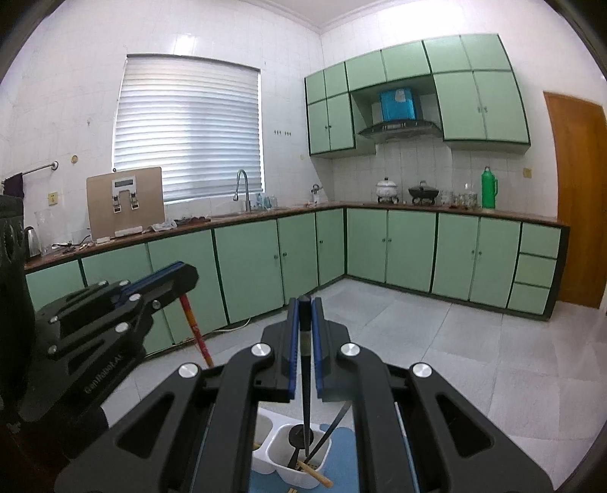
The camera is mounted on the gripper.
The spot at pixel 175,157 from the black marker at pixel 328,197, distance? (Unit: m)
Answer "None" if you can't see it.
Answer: None
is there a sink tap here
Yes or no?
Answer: yes
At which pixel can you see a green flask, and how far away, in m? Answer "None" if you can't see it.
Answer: 488,189, 1.27 m
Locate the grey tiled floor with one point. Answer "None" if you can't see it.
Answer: 436,341
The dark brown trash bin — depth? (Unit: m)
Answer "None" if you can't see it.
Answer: None
